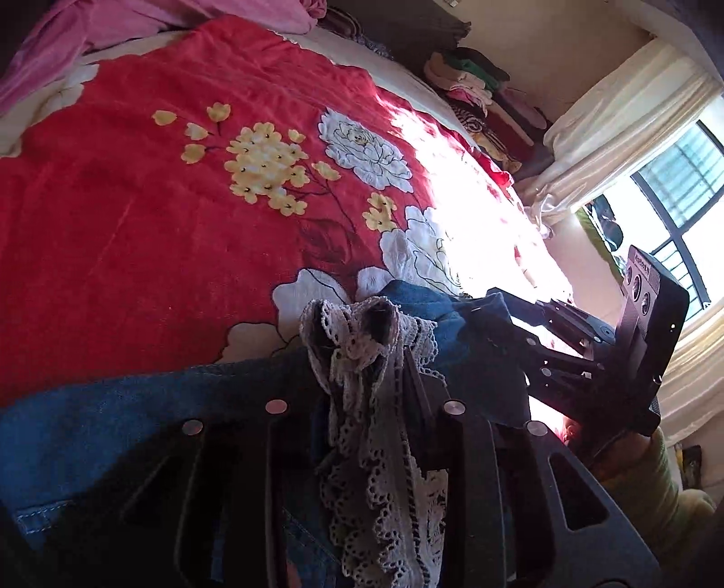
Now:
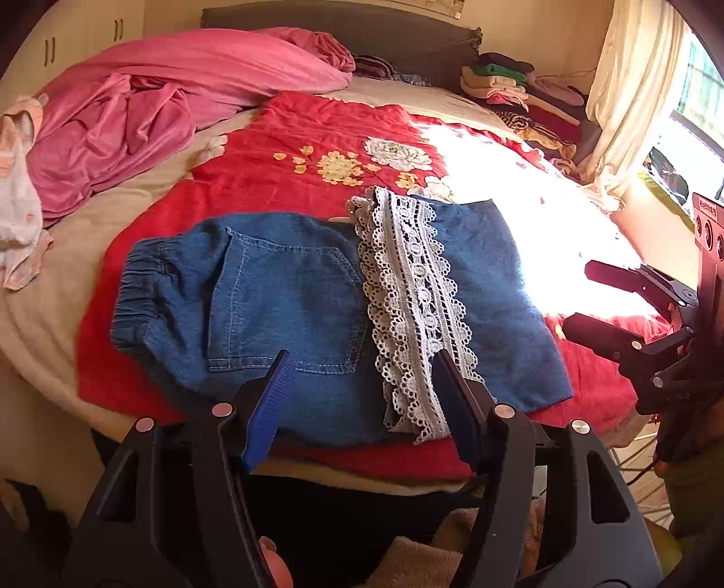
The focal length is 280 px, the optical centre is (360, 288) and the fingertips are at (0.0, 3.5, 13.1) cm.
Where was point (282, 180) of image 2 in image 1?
[151, 179]
